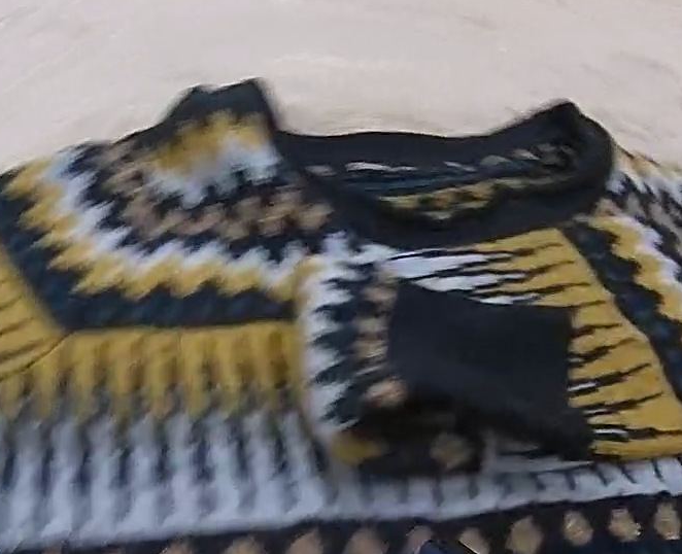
How far into the scene is the surface at [507, 491], counting from the camera?

approximately 0.223 m

Check whether the distance from the camera to the surface at [654, 388] exceeds 0.55 m.

no

What's the as-the-crow-flies distance from the surface at [644, 156] to the surface at [379, 65]?

approximately 0.159 m

Compare the depth of the surface at [227, 471] and the surface at [47, 251]; which is closer to the camera?

the surface at [227, 471]

Of the surface at [522, 348] and the surface at [644, 156], which has the smaller depth?

the surface at [522, 348]

How far off is the surface at [227, 471] from the surface at [47, 251]?

approximately 0.120 m

